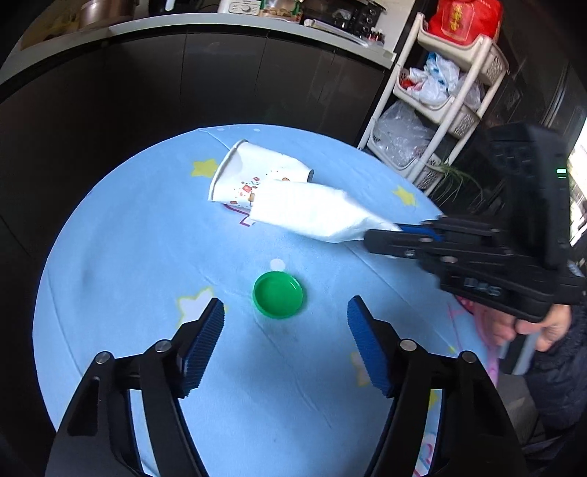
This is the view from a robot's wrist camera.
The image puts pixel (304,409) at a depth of 0.12m.
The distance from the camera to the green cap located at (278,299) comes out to 0.17m.
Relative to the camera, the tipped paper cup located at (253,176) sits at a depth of 0.19m.
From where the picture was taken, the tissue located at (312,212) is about 0.16m away.
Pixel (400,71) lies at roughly 0.59m from the camera.
